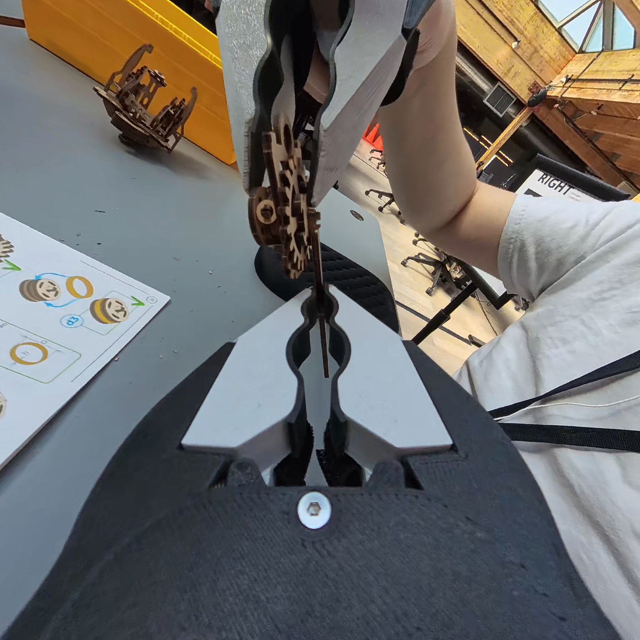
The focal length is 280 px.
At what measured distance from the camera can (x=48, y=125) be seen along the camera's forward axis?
0.262 meters

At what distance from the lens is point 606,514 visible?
0.202 m

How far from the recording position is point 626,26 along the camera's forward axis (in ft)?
13.625

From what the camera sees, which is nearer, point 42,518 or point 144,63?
point 42,518

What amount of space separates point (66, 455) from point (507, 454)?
17.1cm

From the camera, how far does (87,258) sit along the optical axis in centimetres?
19.6

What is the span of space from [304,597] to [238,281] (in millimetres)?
245

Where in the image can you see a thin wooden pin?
[321, 326]

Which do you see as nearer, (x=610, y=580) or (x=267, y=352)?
(x=267, y=352)

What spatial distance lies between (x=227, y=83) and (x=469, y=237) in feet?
1.097

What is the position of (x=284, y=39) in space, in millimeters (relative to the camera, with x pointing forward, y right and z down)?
(115, -15, -117)

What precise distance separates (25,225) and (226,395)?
21.9 centimetres

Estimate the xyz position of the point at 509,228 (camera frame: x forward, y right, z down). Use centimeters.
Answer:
(32.9, 22.5, -10.9)

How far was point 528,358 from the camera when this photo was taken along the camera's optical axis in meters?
0.305

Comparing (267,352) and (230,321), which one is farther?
(230,321)

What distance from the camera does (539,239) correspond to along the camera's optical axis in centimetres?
32.0

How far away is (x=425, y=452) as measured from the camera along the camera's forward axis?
6.4cm

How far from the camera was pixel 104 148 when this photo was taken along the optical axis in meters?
0.284
